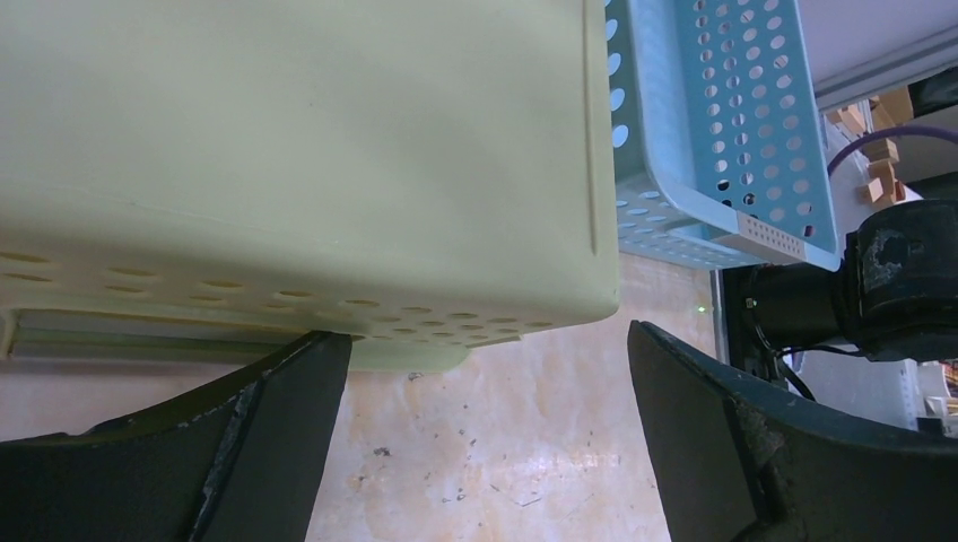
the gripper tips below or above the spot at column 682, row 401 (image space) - Above.
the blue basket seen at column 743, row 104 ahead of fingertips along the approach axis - 23 centimetres.
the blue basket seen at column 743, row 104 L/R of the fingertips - Right.
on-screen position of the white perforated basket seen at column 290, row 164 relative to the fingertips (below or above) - Above.
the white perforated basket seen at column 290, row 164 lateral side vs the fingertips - Left.
